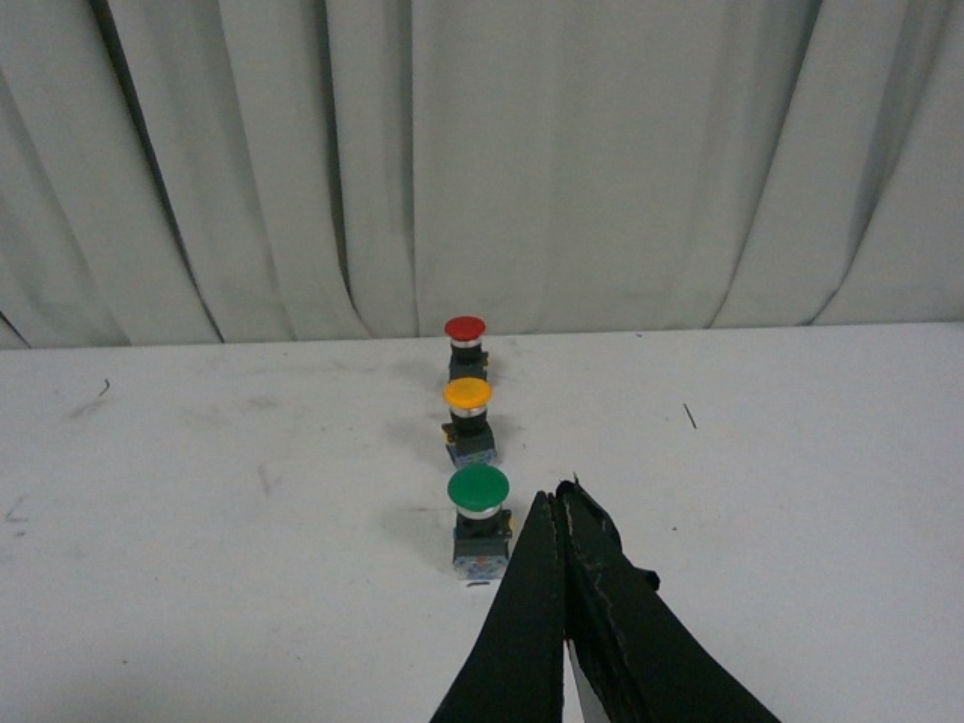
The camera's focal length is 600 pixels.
The real-world width of the green button @ [476, 488] is close to 0.036 m.
Of the red-capped button @ [463, 327] and the yellow button @ [467, 392], the shallower in depth is the yellow button.
The camera is separated from the green button @ [476, 488] by 0.361 m.
